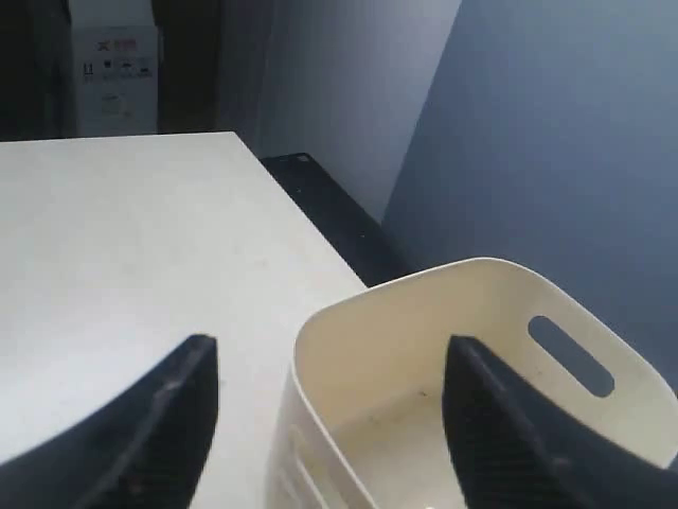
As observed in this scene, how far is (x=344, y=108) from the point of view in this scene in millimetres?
1214

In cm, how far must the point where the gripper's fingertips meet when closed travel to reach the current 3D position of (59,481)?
6.6

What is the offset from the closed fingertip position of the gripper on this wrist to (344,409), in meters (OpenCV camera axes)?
(0.006, 0.108, 0.293)

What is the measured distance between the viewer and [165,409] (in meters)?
0.085

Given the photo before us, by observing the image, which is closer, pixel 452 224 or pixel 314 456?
pixel 314 456

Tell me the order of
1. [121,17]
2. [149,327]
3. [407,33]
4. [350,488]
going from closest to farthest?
[350,488], [149,327], [407,33], [121,17]

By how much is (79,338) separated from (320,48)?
1.006 metres

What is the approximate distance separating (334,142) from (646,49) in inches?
29.86

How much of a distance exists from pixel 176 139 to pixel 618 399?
0.614 m

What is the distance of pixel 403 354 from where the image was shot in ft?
1.392

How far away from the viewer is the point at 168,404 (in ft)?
0.284

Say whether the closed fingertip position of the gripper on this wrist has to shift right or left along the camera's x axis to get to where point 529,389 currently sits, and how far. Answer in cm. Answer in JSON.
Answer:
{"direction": "right", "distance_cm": 3.4}

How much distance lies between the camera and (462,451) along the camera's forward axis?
0.352 feet

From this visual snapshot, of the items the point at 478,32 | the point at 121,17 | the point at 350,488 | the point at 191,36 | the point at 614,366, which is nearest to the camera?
the point at 350,488

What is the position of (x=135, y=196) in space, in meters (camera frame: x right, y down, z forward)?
(-0.235, -0.041, 0.608)

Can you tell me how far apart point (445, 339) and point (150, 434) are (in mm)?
399

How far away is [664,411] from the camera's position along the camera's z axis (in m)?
0.338

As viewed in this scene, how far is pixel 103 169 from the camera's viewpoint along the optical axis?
2.087 ft

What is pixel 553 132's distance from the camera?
694mm

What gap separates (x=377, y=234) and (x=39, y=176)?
0.589 m

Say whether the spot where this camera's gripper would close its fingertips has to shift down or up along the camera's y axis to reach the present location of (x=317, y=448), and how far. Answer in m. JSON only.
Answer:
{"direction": "down", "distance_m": 0.077}

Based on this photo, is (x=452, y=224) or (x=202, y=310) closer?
(x=202, y=310)

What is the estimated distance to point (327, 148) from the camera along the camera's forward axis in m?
1.285

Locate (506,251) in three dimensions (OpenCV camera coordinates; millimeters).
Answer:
(255, 30, 788)

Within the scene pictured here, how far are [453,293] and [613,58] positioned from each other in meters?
0.393

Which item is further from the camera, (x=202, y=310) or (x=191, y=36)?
(x=191, y=36)

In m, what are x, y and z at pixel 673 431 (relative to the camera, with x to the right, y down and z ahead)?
(0.205, 0.122, 0.322)
